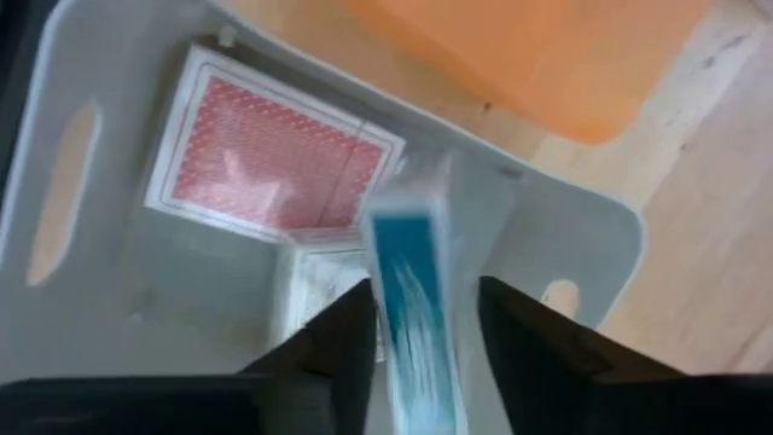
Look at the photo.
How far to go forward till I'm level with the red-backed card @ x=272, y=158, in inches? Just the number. 2.5
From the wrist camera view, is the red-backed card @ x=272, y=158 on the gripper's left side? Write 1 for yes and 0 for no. 1
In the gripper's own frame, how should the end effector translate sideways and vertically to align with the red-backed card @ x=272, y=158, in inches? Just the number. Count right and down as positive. [-2.3, -1.0]
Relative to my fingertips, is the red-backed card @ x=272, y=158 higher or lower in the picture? higher
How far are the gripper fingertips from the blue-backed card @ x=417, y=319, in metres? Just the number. 0.015
